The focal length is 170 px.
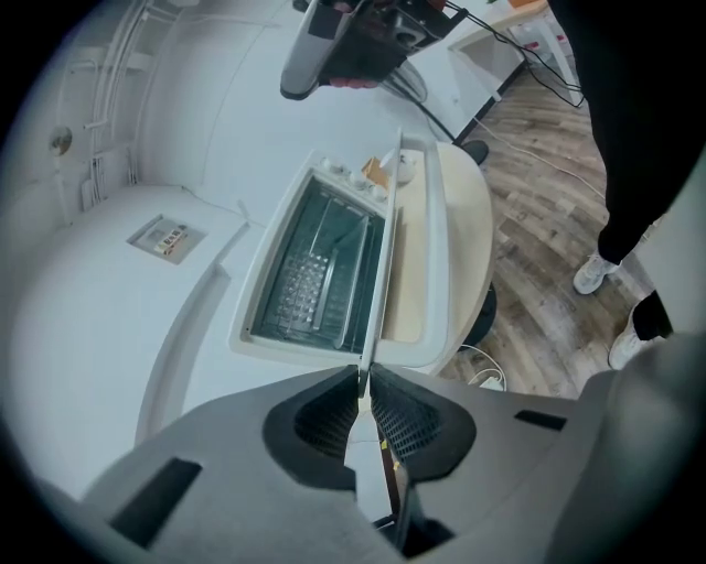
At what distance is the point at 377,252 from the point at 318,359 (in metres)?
0.28

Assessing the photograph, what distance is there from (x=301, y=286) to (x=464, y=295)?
1.360ft

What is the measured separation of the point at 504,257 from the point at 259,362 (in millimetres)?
1606

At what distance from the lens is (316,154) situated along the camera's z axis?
1.006 feet

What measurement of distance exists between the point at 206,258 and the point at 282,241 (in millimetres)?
1218

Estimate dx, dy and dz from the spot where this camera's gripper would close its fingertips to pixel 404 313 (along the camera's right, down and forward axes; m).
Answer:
(0.087, 0.010, 0.218)

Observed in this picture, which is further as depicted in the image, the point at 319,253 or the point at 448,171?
the point at 319,253

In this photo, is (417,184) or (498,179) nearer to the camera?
(417,184)

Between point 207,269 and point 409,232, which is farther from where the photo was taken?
point 207,269

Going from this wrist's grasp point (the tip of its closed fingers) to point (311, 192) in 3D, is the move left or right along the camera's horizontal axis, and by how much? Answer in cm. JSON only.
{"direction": "left", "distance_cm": 10.7}

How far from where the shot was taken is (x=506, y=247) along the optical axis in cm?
76.3

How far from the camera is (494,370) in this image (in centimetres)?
64.5

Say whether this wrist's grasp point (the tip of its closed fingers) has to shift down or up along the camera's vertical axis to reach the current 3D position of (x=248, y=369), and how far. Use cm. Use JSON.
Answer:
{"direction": "down", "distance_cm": 48.1}

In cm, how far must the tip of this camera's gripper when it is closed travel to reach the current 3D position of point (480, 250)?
22.6

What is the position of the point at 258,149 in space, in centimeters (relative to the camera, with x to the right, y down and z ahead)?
(-83.3, -112.6, 106.2)

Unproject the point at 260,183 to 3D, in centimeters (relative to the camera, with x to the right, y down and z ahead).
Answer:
(-87.9, -90.3, 126.4)

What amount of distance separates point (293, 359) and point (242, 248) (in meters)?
1.45

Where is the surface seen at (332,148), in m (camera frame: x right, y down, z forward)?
(-0.205, -1.110, 1.151)

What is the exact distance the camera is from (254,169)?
1.17 metres

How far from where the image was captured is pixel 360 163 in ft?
4.12

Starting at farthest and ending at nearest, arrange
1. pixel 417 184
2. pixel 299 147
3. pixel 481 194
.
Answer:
pixel 299 147, pixel 417 184, pixel 481 194

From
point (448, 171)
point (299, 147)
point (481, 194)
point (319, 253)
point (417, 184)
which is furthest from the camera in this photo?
point (299, 147)

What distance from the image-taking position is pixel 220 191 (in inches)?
48.29

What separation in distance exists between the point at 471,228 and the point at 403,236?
0.604 feet

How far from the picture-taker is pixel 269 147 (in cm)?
107.0

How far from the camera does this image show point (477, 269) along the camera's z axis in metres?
0.21

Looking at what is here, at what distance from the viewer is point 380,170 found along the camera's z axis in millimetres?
581
